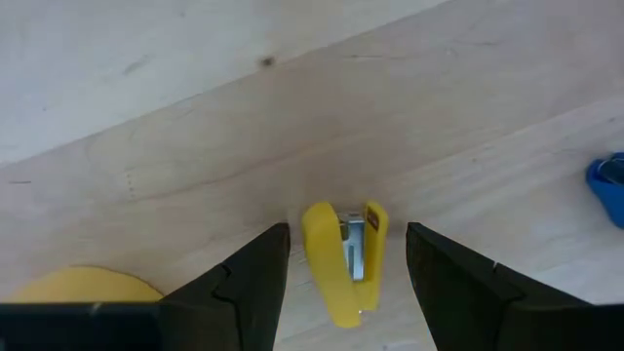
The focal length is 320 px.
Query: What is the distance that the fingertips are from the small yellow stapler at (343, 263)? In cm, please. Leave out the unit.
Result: 1.5
